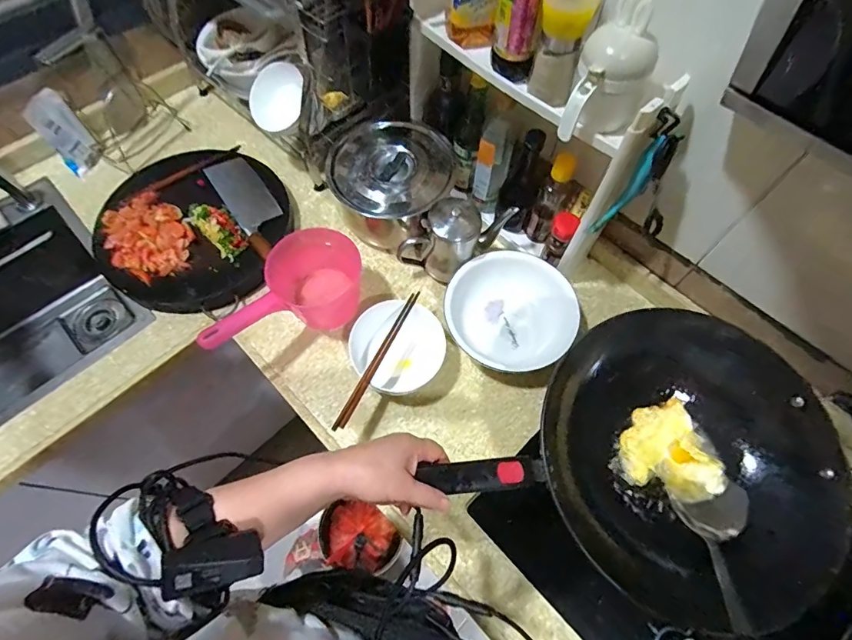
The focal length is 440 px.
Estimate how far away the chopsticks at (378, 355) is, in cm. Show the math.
Edges: (418, 291), (336, 430)
Actual size ≈ 24.7 cm
Apparent size = √((418 - 336)² + (430 - 291)²) = 161 px
Depth = focal length × actual size / apparent size = 440 × 24.7 / 161 = 67.5 cm
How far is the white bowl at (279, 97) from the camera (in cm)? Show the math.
Edges: (275, 62), (275, 133)
Actual size ≈ 13.1 cm
Apparent size = 133 - 62 = 71 px
Depth = focal length × actual size / apparent size = 440 × 13.1 / 71 = 81.2 cm
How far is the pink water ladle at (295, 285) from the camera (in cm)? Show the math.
Edges: (198, 335), (357, 310)
Actual size ≈ 25.8 cm
Apparent size = √((357 - 198)² + (335 - 310)²) = 161 px
Depth = focal length × actual size / apparent size = 440 × 25.8 / 161 = 70.5 cm
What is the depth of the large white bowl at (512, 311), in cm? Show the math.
Edges: (443, 311), (580, 312)
Actual size ≈ 23.1 cm
Apparent size = √((580 - 443)² + (312 - 311)²) = 137 px
Depth = focal length × actual size / apparent size = 440 × 23.1 / 137 = 74.2 cm
